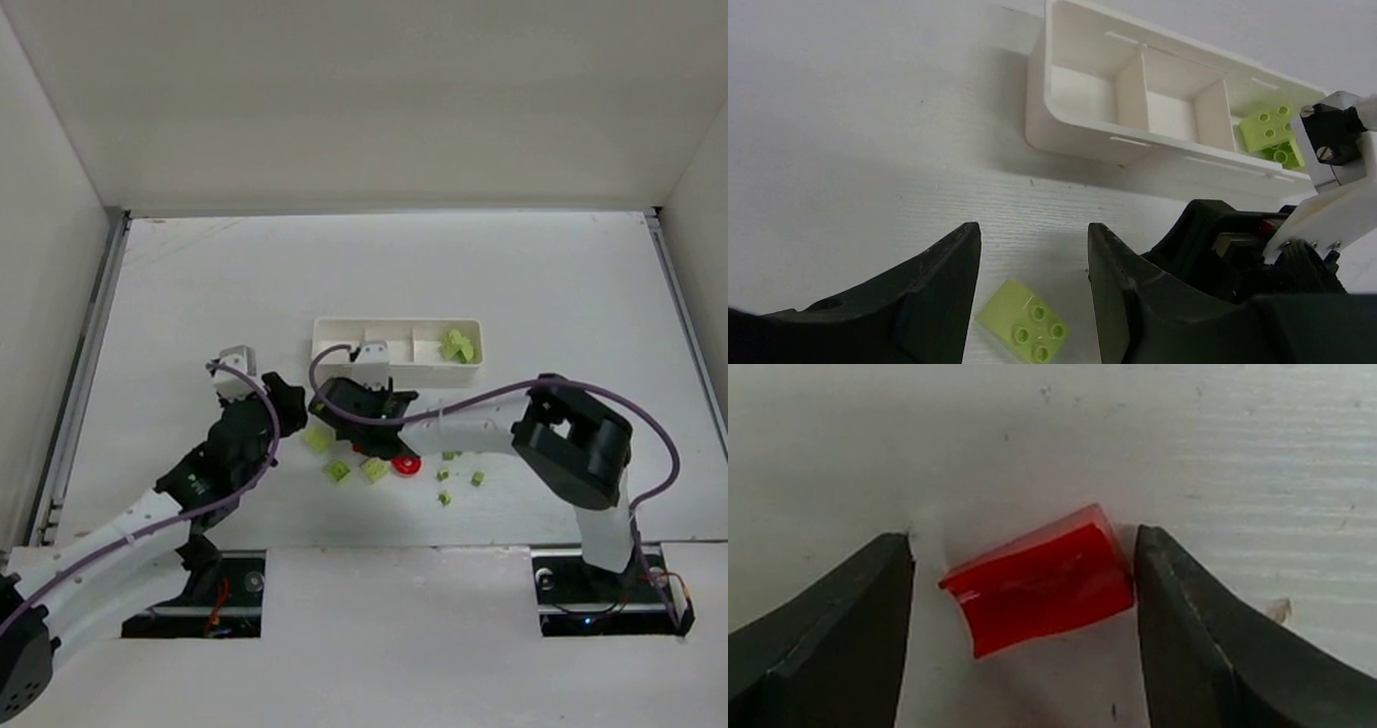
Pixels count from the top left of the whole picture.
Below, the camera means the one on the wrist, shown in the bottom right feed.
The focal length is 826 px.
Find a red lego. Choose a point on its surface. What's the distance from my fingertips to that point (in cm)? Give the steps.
Where the fingertips would meet: at (1021, 549), depth ~ 14.9 cm
Red lego: at (1037, 581), depth ~ 14.6 cm
Forward = object depth - fingertip depth = 14.6 - 14.9 = -0.3 cm
Right of the fingertips ~ 0.3 cm
Down from the fingertips ~ 0.5 cm
Straight-line distance = sqrt(forward**2 + right**2 + down**2) = sqrt((-0.3)**2 + 0.3**2 + 0.5**2) = 0.7 cm
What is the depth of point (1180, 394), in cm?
14.9
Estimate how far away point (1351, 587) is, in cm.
15.0
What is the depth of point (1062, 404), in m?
0.151
